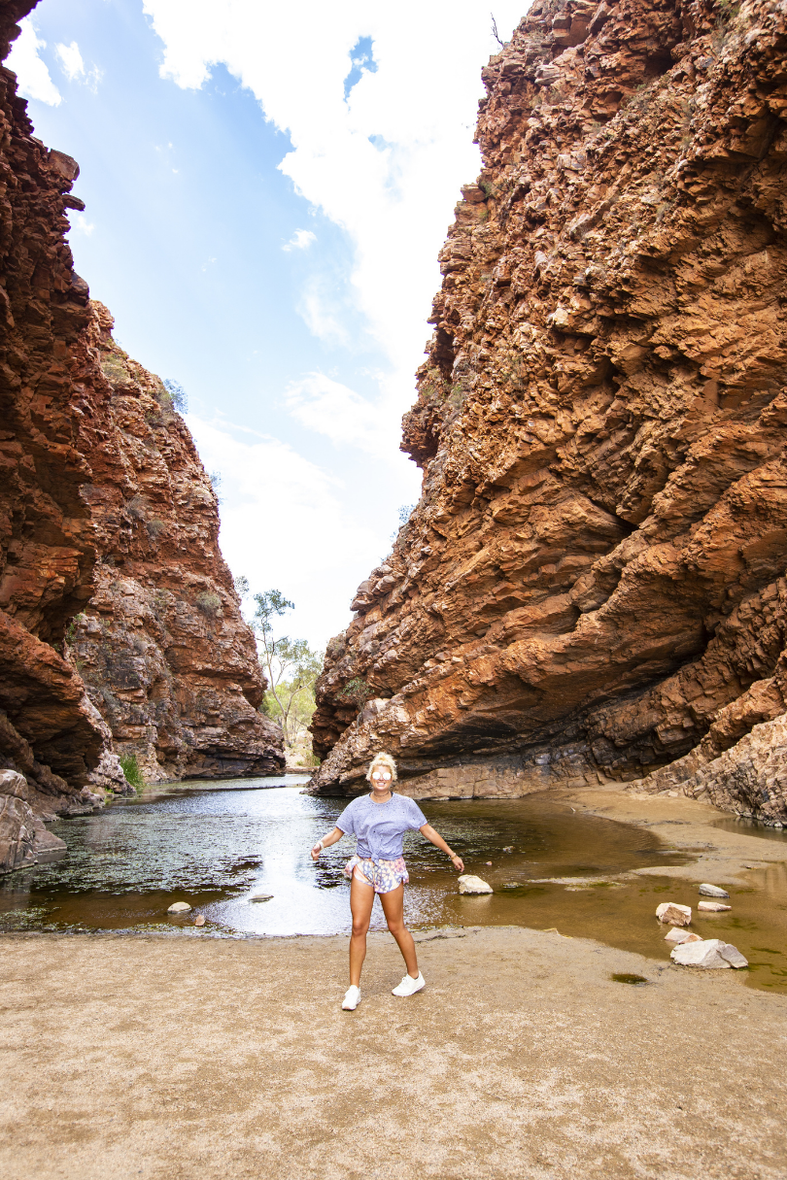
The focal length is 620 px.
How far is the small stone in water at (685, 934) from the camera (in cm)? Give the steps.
Edge pixels: (669, 929), (700, 940)
True size ≈ 27.8 cm
Size in pixels = √((700 − 669)² + (940 − 929)²) = 33 px
Distance = focal length × true size ÷ size in pixels = 620 × 27.8 ÷ 33 = 522.3 cm
